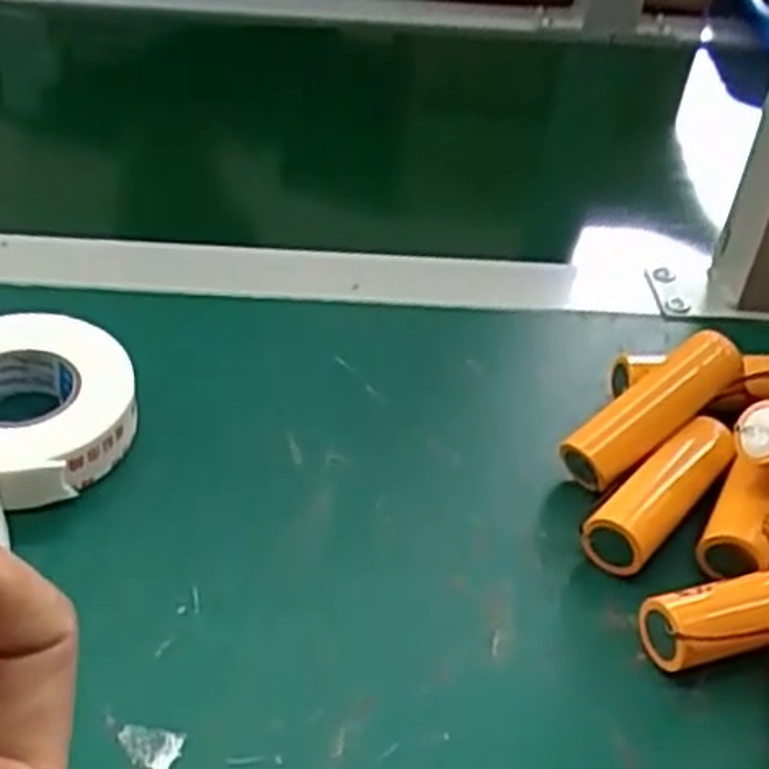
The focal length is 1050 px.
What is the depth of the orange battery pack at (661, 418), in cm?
37.6
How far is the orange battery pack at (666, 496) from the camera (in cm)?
36.0
